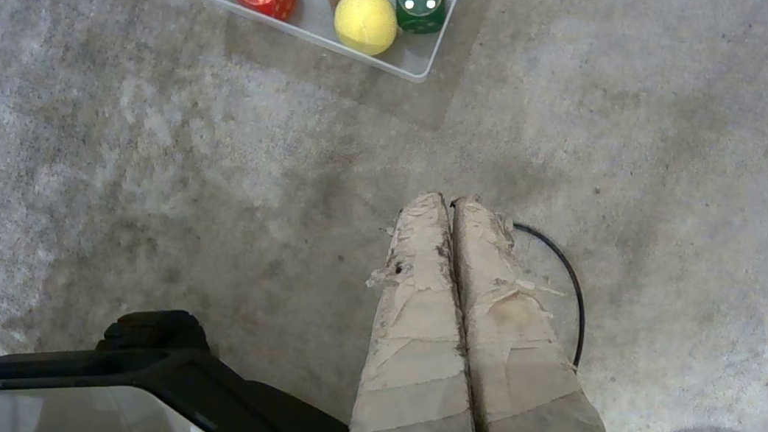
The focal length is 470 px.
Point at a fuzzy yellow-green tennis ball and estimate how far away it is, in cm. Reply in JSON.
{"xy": [365, 18], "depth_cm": 47.1}
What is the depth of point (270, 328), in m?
0.579
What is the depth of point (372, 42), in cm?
48.1
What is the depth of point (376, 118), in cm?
54.3
